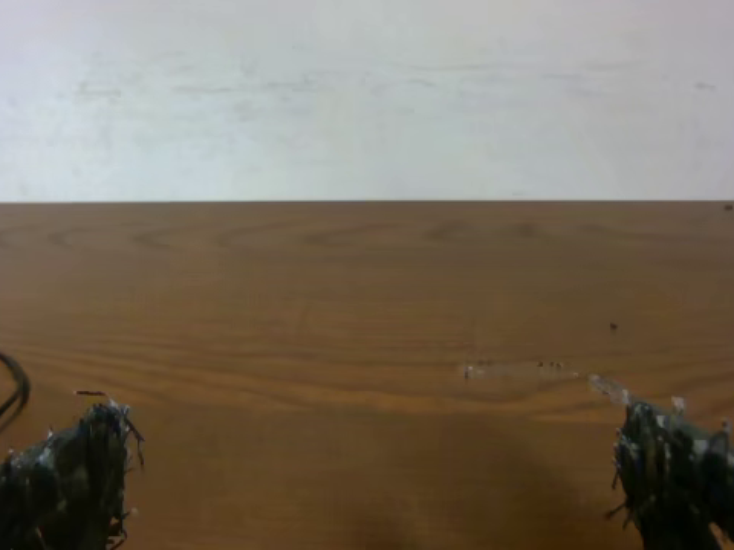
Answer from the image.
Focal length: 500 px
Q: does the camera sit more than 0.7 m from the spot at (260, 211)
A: Nope.
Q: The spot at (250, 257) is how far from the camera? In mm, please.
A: 496 mm.
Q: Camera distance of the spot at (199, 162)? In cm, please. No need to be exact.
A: 60 cm.
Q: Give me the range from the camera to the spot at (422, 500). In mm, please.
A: 262 mm.
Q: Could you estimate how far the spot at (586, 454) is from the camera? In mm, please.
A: 280 mm.
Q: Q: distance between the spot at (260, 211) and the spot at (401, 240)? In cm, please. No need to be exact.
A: 18 cm.
